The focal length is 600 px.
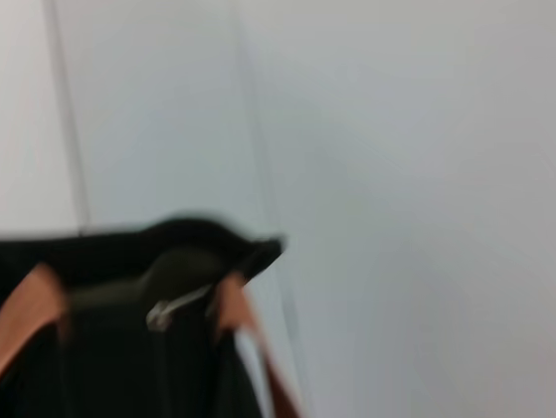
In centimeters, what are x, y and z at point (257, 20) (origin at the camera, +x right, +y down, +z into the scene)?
(-2.2, -20.4, 65.9)

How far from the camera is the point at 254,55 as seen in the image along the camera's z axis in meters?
0.666

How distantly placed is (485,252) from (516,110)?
11.6cm

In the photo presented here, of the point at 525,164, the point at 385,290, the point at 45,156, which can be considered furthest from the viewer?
the point at 45,156

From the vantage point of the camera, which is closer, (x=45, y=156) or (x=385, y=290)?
(x=385, y=290)

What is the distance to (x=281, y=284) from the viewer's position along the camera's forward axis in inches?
25.90

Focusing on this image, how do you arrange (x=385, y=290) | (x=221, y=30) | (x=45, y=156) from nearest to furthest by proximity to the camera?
(x=385, y=290) < (x=221, y=30) < (x=45, y=156)

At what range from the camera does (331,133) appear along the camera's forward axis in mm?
594

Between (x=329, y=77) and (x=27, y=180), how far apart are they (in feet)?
1.661

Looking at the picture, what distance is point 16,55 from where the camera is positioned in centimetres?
89.6

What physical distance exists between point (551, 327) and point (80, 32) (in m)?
0.755

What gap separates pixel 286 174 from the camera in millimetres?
641

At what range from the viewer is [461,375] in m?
0.521

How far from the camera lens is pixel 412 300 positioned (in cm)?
54.7

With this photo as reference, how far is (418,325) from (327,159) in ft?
0.600

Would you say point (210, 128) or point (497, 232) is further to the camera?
point (210, 128)

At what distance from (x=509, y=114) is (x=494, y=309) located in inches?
6.20

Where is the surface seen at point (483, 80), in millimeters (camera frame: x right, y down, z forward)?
(165, -103, 484)

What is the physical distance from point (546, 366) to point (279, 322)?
0.935 feet

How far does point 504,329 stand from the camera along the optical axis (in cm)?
49.0

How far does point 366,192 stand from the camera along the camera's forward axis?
0.571 m

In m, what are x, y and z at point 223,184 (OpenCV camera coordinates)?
(-0.065, -0.029, 0.717)

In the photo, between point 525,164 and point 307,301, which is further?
point 307,301
